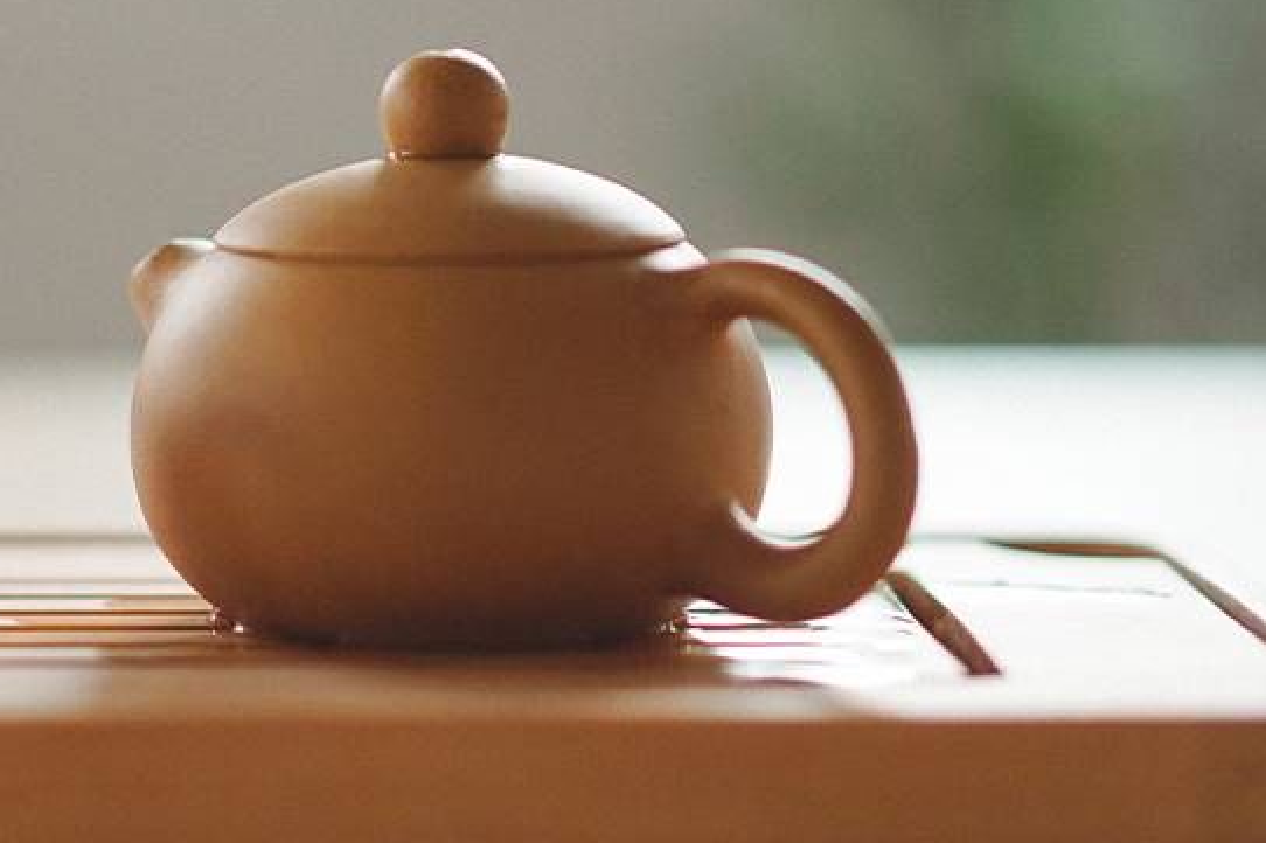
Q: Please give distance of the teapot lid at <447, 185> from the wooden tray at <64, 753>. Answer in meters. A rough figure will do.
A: My estimate is 0.12m.
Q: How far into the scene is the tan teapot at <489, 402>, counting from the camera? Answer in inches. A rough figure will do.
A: It's roughly 28in from the lens.
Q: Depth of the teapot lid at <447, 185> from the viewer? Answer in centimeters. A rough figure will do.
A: About 74cm from the camera.
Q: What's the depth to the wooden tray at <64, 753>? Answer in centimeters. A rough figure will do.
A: It's about 68cm away.
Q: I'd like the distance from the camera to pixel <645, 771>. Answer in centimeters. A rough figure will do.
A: Estimated at 68cm.
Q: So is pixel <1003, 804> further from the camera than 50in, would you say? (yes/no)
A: No.
